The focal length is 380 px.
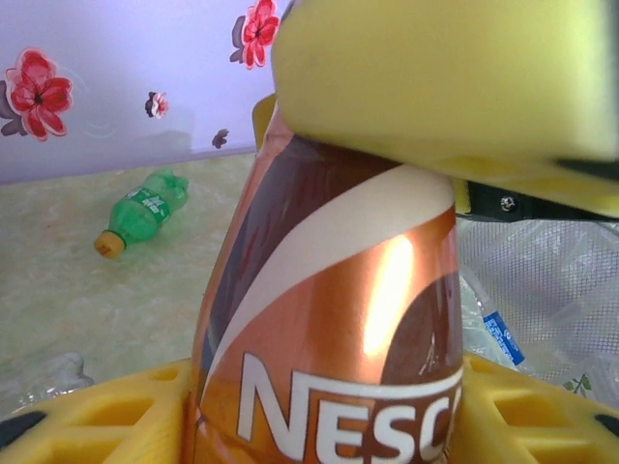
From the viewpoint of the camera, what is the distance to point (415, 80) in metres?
0.043

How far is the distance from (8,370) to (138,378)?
1.239 ft

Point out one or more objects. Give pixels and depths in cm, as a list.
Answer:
- green bottle [143, 212]: 47.1 cm

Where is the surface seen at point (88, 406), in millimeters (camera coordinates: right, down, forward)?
(-38, 30, 65)

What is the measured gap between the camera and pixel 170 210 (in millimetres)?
515

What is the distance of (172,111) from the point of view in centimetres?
61.4

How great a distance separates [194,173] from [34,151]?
0.742ft

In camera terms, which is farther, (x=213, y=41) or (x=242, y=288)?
(x=213, y=41)

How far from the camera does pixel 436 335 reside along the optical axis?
0.200 feet

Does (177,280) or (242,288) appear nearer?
(242,288)

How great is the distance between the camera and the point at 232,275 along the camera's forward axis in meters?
0.065

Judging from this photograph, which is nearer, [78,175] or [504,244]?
[504,244]

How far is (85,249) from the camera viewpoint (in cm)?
46.9

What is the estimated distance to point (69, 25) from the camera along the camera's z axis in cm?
45.2

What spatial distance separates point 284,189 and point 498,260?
0.354m

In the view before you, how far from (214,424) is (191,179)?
24.22 inches

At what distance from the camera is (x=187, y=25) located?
0.541 metres

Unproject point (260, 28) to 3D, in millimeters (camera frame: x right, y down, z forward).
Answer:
(-80, -333, 619)
